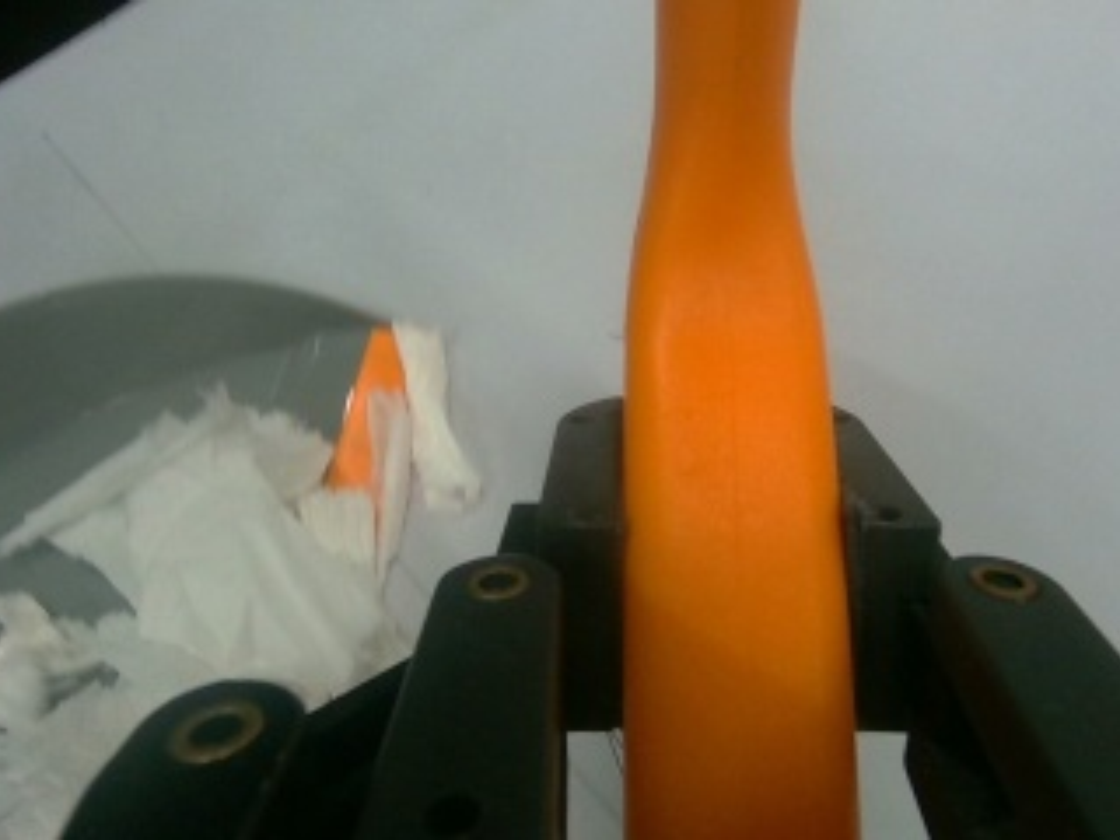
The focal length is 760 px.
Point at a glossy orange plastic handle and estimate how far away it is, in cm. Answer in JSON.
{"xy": [736, 705], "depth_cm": 7.3}
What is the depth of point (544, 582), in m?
0.07
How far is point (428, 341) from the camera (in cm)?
22.2
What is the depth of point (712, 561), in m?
0.08
